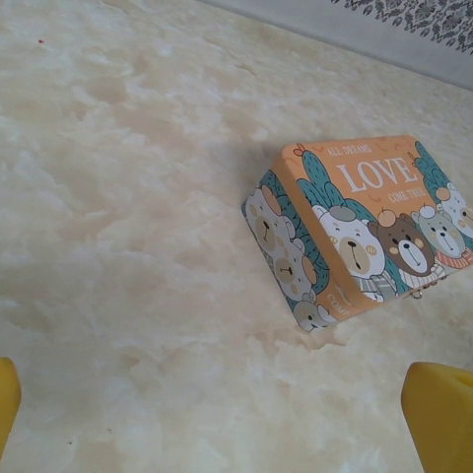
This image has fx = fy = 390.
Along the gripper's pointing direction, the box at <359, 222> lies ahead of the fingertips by 18 cm.
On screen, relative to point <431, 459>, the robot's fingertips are higher.
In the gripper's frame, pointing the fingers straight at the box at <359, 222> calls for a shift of 10 cm right and 4 cm down.
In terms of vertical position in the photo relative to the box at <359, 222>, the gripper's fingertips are further down.
